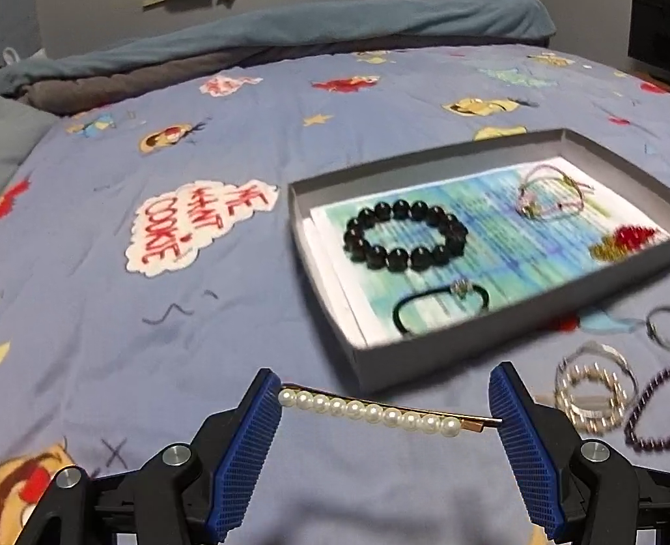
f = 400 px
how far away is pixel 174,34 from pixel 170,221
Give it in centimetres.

About 90.7 centimetres.

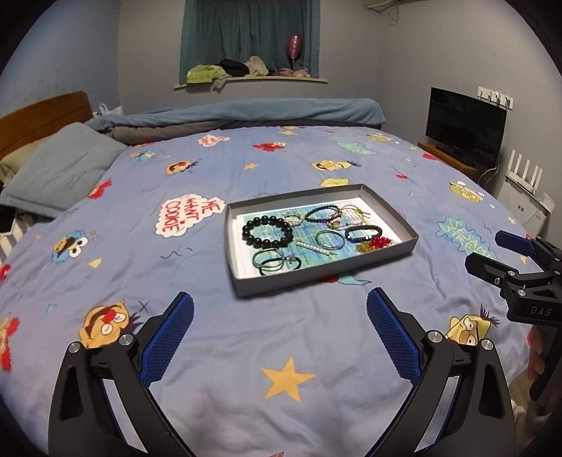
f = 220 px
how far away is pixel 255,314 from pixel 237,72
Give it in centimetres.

About 236.1 centimetres.

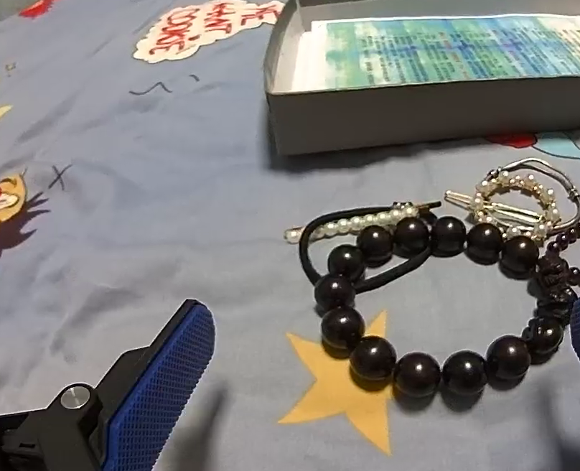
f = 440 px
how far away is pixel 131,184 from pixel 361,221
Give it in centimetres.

About 12.9 centimetres.

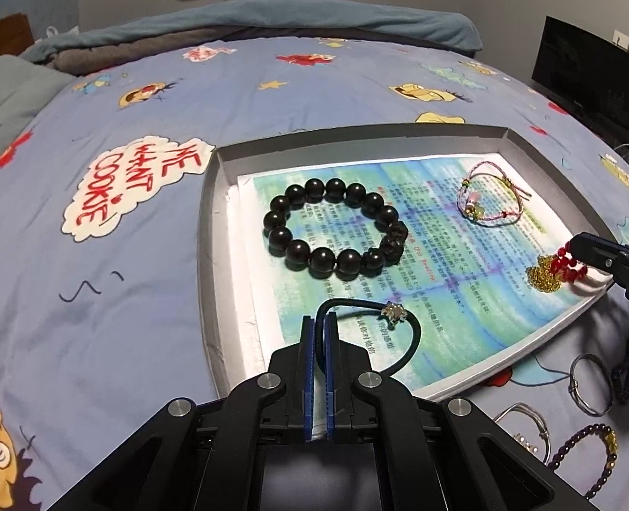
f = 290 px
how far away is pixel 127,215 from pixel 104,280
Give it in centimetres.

About 6.1 centimetres.

